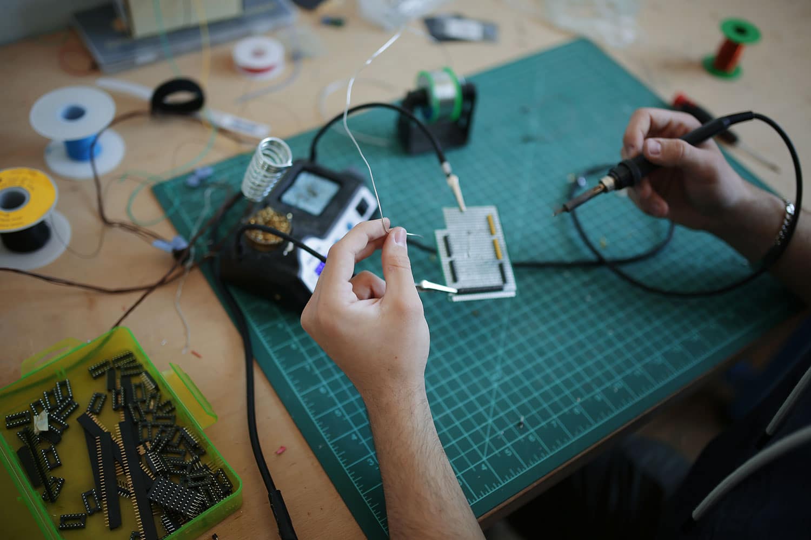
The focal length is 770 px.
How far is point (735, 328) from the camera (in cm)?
65.6
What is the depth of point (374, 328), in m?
0.491
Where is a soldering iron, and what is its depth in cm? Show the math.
Location: (645, 168)
Edges: (553, 215), (751, 111)
Size in the image = √((751 - 553)² + (215 - 111)²) = 224 px
Real size ≈ 17.9 cm
Distance from the camera = focal length × real size / size in the image = 770 × 17.9 / 224 = 61.5 cm
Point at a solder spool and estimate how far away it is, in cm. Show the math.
Location: (77, 131)
Edges: (54, 90), (102, 174)
Size in the image = √((102 - 54)² + (174 - 90)²) = 97 px
Real size ≈ 8.1 cm
Distance from the camera = focal length × real size / size in the image = 770 × 8.1 / 97 = 64.3 cm
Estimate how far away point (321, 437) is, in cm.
55.5
